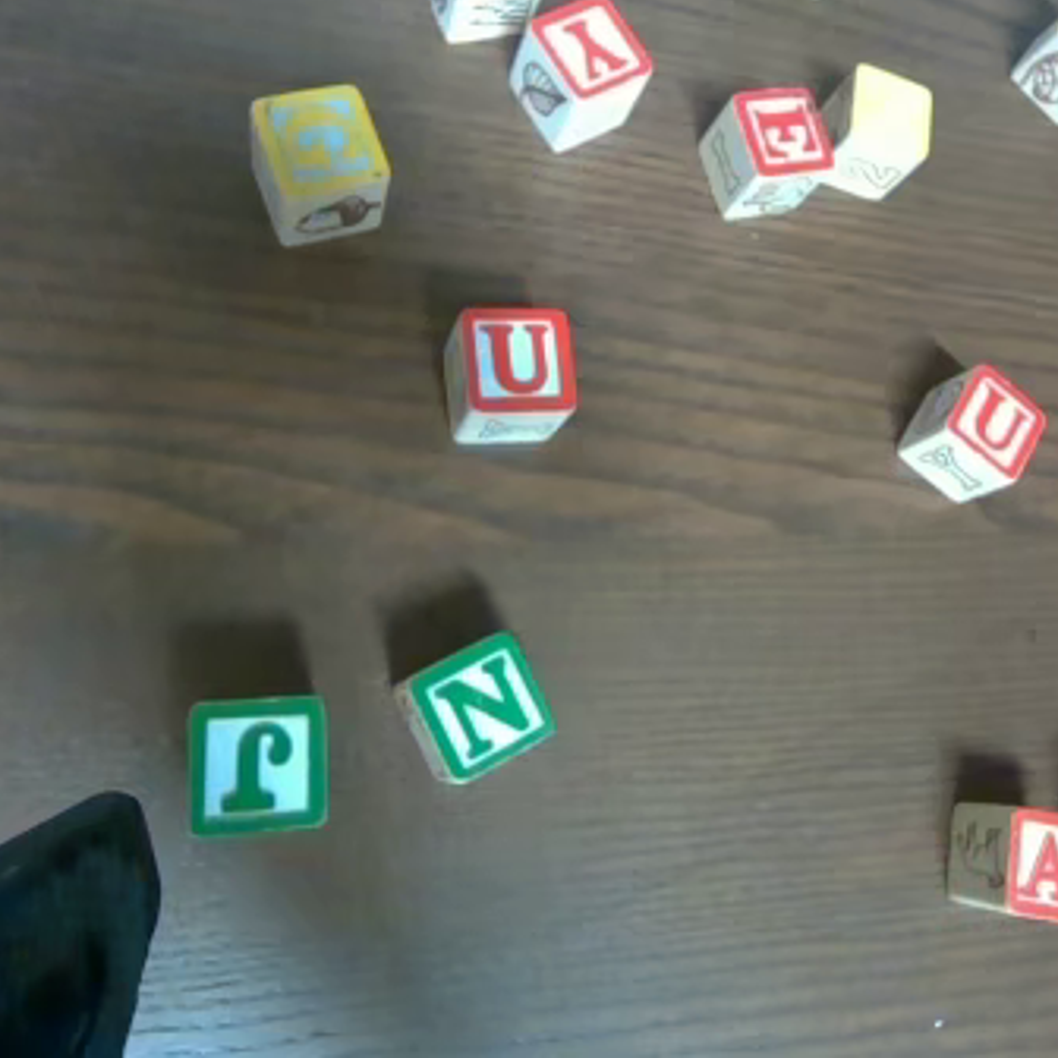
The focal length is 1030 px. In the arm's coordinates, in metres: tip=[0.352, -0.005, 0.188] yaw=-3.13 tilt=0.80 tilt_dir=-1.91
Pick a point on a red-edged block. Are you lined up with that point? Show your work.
Red-edged block: pixel (1050, 886)
Spot straight below the gripper: (387, 810)
Gap right in the image ~ 0.189 m
Gap up in the image ~ -0.021 m
Image right, in the arm's axes = (cos(yaw), sin(yaw)) = (cos(-3.13), sin(-3.13)) = (-1.000, -0.012)
Image up, in the arm's axes = (-sin(yaw), cos(yaw)) = (0.012, -1.000)
Move = gap right * image right + gap up * image up = 0.189 * (-1.000, -0.012) + (-0.021) * (0.012, -1.000) = (-0.189, 0.019) m
New position = tip + move = (0.352, -0.005) + (-0.189, 0.019) = (0.163, 0.014) m
Distance to move = sqrt((-0.189)**2 + 0.019**2) = 0.190 m
Lined up (within 0.02 m)? 0.190 >= 0.02, so no
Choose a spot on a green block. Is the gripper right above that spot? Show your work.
Green block: pixel (477, 706)
Spot straight below the gripper: (387, 810)
Gap right in the image ~ 0.016 m
Gap up in the image ~ 0.026 m
Image right, in the arm's axes = (cos(yaw), sin(yaw)) = (cos(-3.13), sin(-3.13)) = (-1.000, -0.012)
Image up, in the arm's axes = (-sin(yaw), cos(yaw)) = (0.012, -1.000)
Move = gap right * image right + gap up * image up = 0.016 * (-1.000, -0.012) + 0.026 * (0.012, -1.000) = (-0.016, -0.026) m
New position = tip + move = (0.352, -0.005) + (-0.016, -0.026) = (0.336, -0.031) m
Distance to move = sqrt((-0.016)**2 + (-0.026)**2) = 0.031 m
Lined up (within 0.02 m)? 0.031 >= 0.02, so no
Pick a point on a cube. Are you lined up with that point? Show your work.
Cube: pixel (580, 77)
Spot straight below the gripper: (387, 810)
Gap right in the image ~ 0.037 m
Gap up in the image ~ 0.214 m
Image right, in the arm's axes = (cos(yaw), sin(yaw)) = (cos(-3.13), sin(-3.13)) = (-1.000, -0.012)
Image up, in the arm's axes = (-sin(yaw), cos(yaw)) = (0.012, -1.000)
Move = gap right * image right + gap up * image up = 0.037 * (-1.000, -0.012) + 0.214 * (0.012, -1.000) = (-0.034, -0.214) m
New position = tip + move = (0.352, -0.005) + (-0.034, -0.214) = (0.318, -0.219) m
Distance to move = sqrt((-0.034)**2 + (-0.214)**2) = 0.217 m
Lined up (within 0.02 m)? 0.217 >= 0.02, so no
